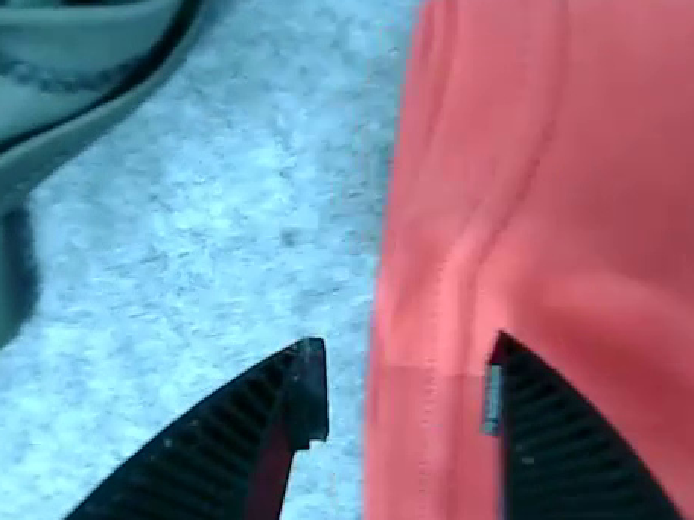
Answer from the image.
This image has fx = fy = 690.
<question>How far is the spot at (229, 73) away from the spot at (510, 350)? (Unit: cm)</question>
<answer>It comes to 7.4 centimeters.</answer>
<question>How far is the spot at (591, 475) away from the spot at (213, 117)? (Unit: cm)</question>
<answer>It comes to 9.3 centimeters.</answer>
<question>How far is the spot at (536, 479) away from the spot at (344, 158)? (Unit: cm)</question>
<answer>It comes to 7.4 centimeters.</answer>
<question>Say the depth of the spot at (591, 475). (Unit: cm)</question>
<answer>9.2 centimeters.</answer>
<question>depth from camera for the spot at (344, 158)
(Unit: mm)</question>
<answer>It's roughly 140 millimeters from the lens.</answer>
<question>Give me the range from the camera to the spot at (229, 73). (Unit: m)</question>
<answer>The depth is 0.134 meters.</answer>
